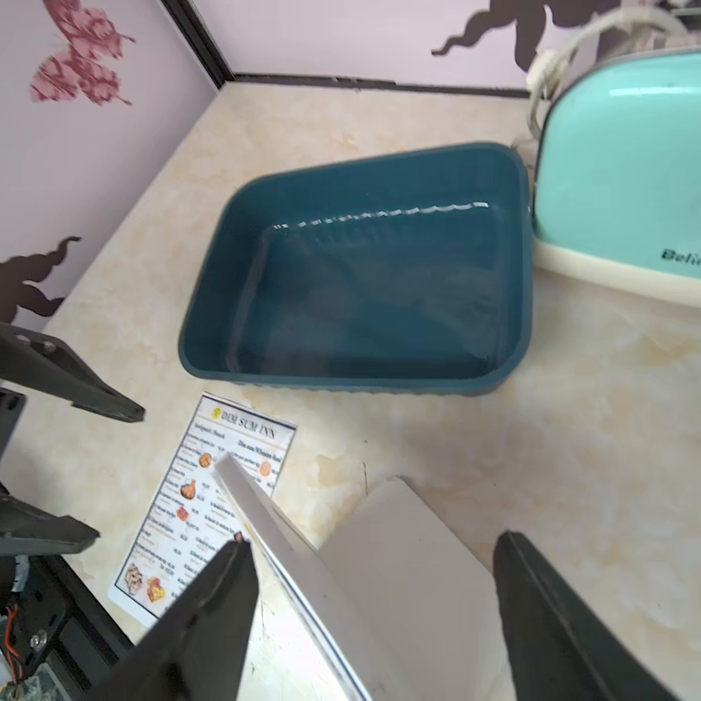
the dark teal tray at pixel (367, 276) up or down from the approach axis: down
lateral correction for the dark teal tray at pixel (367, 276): 1.3cm left
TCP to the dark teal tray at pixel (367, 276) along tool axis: 39.0cm
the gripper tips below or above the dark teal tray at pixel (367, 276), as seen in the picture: below
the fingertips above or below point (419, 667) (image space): above
